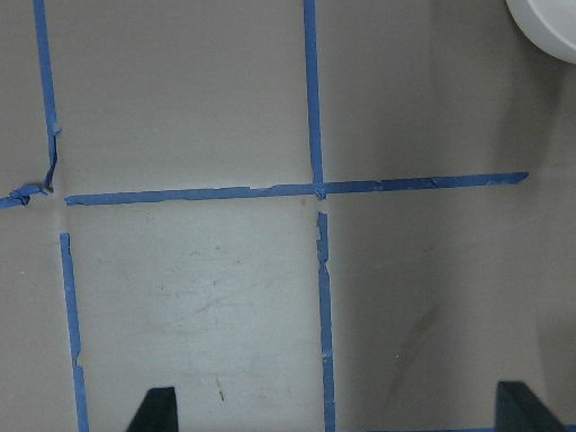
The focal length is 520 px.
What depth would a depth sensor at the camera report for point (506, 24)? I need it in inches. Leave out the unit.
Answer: 17.4
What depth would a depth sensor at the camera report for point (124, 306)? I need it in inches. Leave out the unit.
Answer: 19.6
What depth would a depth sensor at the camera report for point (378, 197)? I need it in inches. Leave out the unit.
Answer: 18.4
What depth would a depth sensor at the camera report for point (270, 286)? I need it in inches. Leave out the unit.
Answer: 19.1
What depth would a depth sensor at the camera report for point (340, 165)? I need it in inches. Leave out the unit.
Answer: 18.4
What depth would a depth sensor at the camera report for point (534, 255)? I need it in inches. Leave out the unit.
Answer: 18.4
